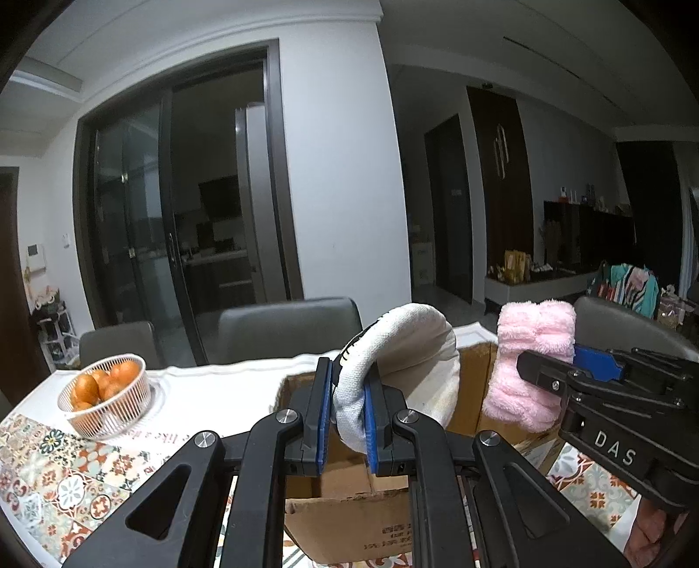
> In this picture, how far from the camera is the open brown cardboard box at pixel (350, 485), in mm?
Approximately 258 mm.
> Need depth of point (486, 161) from the camera. Give it in mm.
Point (486, 161) sits about 2029 mm away.
> How far away does the floppy white cloth pouch at pixel (406, 350) sit from the point where this was shot, in mm?
It's 142 mm away.
> What's the 3D distance the open brown cardboard box at pixel (350, 485) to the floppy white cloth pouch at pixel (406, 350), in mm?
roughly 225 mm
> Estimate the distance from the camera to point (315, 240). Give it in mm.
Depth: 1336 mm.
> How far into the scene is point (128, 374), counting from the camera, in mm?
That's 412 mm.
